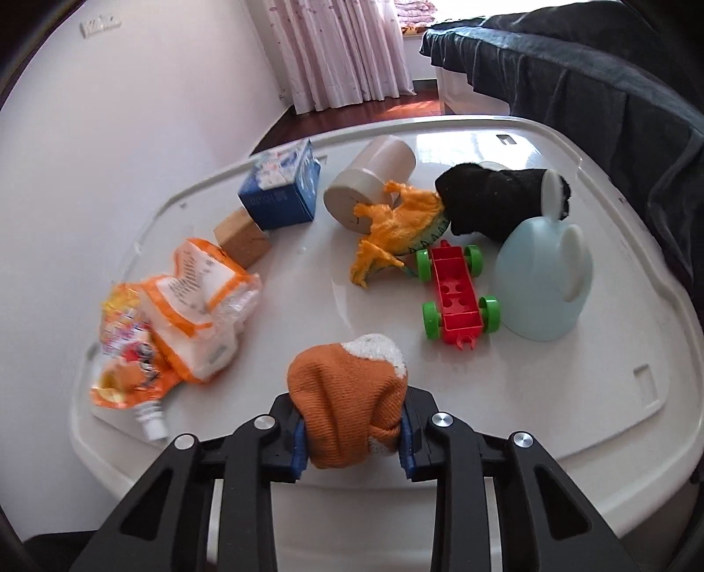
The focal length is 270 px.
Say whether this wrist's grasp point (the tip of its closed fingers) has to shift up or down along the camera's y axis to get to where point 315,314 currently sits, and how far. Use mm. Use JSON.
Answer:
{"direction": "up", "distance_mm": 30}

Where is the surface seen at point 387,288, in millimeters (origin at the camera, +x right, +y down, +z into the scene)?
(21, -10, 172)

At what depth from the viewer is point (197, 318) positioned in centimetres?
17.6

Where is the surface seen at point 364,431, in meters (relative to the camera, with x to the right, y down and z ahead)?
(0.003, 0.043, 0.085)

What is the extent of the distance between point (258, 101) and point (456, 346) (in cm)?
165.4

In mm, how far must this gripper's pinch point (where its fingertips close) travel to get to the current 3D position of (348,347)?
34

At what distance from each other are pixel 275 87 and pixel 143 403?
1982mm

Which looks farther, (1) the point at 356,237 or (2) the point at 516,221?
(1) the point at 356,237

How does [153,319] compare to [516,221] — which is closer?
[516,221]

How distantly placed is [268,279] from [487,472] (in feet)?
0.624

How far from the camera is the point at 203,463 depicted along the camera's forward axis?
0.061 metres

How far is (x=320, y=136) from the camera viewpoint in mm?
321

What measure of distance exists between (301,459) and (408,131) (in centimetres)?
36.2

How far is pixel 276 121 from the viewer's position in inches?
54.89

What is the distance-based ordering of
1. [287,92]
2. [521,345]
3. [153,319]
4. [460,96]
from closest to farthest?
1. [521,345]
2. [153,319]
3. [460,96]
4. [287,92]

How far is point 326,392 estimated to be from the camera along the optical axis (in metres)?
0.090

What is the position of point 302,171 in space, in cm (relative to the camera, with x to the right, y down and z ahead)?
(-4.5, -11.2, 20.7)

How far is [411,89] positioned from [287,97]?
0.868m

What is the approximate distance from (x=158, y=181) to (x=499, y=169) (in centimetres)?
86.5

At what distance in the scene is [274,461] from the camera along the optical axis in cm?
6.6

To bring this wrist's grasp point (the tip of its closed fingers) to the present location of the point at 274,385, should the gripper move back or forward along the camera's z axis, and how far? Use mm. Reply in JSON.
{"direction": "forward", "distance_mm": 21}

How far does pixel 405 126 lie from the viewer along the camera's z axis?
11.56 inches

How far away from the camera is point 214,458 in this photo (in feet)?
0.211

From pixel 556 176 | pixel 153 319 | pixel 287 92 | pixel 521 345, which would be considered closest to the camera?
pixel 556 176

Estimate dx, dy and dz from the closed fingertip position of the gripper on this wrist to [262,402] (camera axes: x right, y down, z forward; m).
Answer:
(-0.056, 0.021, 0.017)

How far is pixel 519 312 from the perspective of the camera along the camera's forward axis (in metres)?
0.124
